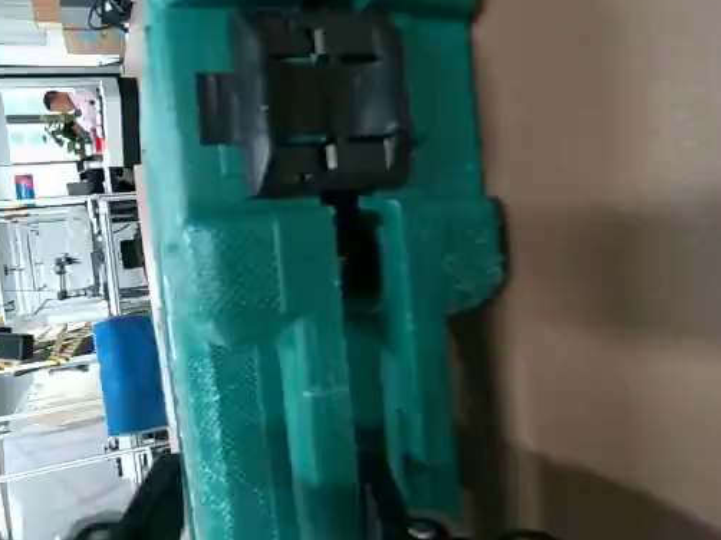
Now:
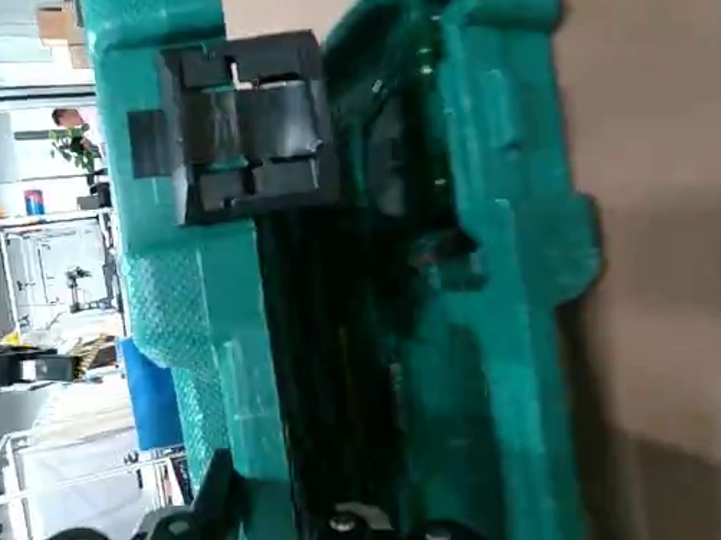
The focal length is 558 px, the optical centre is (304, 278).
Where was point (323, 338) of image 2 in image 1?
hidden
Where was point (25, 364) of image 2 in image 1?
out of view
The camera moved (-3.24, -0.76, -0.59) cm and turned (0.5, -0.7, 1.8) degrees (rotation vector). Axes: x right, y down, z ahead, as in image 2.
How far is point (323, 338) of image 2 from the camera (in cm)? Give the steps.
Same point in image 1: hidden, so can't triangulate
Depth by eye ≈ 21.0 cm
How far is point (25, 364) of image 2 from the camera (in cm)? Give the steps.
Same point in image 1: out of view, so can't triangulate
Depth by eye ≈ 50.3 cm
